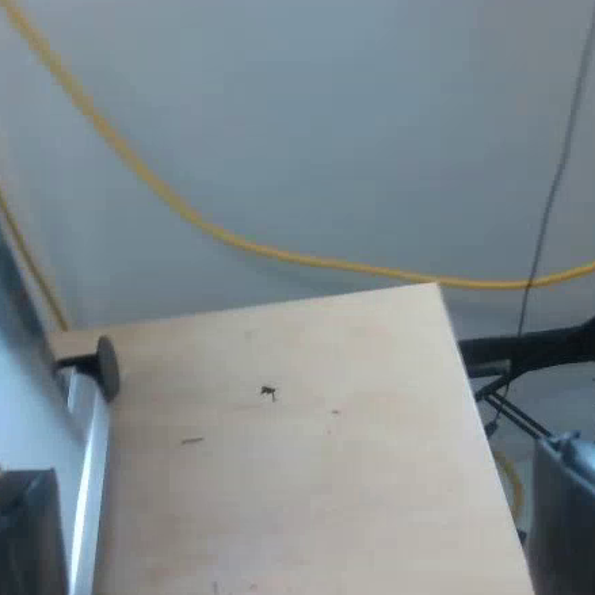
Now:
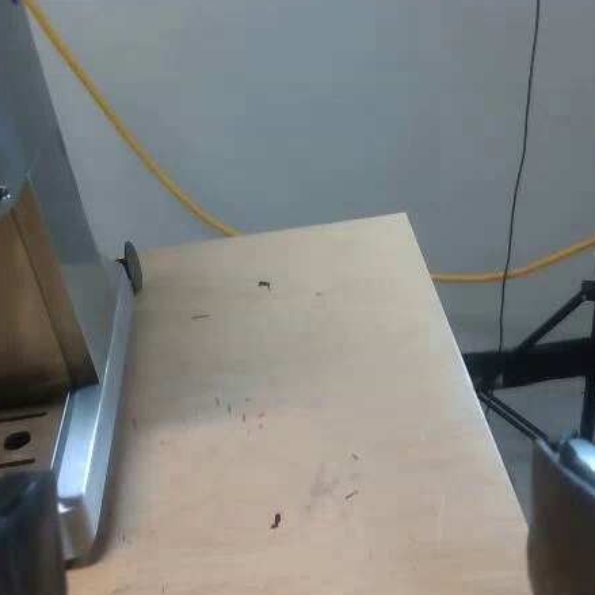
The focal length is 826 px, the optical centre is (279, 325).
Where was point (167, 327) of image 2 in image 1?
[151, 455]
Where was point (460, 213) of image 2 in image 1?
[483, 217]
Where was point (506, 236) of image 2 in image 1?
[533, 241]
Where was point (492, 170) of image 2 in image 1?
[524, 171]
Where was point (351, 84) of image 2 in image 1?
[366, 77]
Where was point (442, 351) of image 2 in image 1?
[491, 522]
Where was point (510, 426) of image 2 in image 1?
[518, 430]
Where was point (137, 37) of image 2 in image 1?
[111, 20]
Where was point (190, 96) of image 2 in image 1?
[175, 89]
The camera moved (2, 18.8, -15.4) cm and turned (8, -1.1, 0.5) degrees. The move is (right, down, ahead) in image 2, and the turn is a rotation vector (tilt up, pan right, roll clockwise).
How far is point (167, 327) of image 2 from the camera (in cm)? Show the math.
Match in image 1: (151, 455)
Lens distortion: small
Without the rotation = (151, 455) rotated by (-8, 1.1, -0.5) degrees = (165, 577)
Parallax in y = 577 - 327 = 250 px
Pixels from centre = 577 - 325 = 252 px
Depth = (focal length * move down - pixels from centre * move ahead) / parallax = (826 * 18.8 - 252 * (-15.4)) / 250 = (15528.8 - (-3880.8)) / 250 = 19409.6 / 250 = 77.6 cm
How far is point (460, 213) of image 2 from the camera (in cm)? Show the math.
Match in image 1: (483, 217)
Lens distortion: small
Without the rotation = (483, 217) rotated by (-8, 1.1, -0.5) degrees = (498, 331)
Parallax in y = 331 - 213 = 118 px
Pixels from centre = 331 - 325 = 6 px
Depth = (focal length * move down - pixels from centre * move ahead) / parallax = (826 * 18.8 - 6 * (-15.4)) / 118 = (15528.8 - (-92.4)) / 118 = 15621.2 / 118 = 132.4 cm
